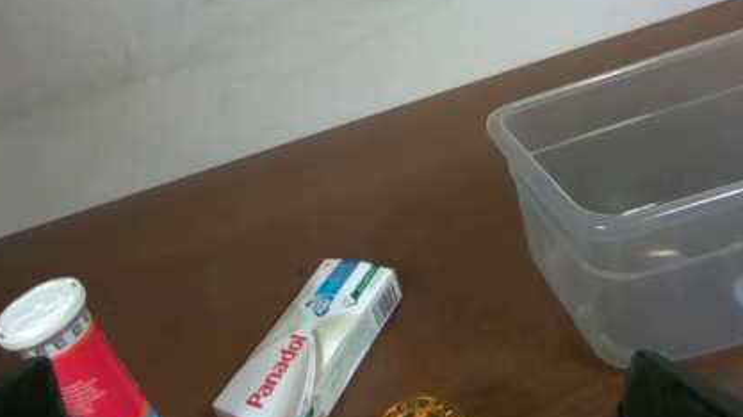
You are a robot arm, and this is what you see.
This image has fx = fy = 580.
Is the container at pixel (711, 164) farther from the left or right edge of the photo?
Answer:
left
Seen through the back of a slide of this image, which side holds the white cap at pixel (38, 314), right or left?
Answer:
right
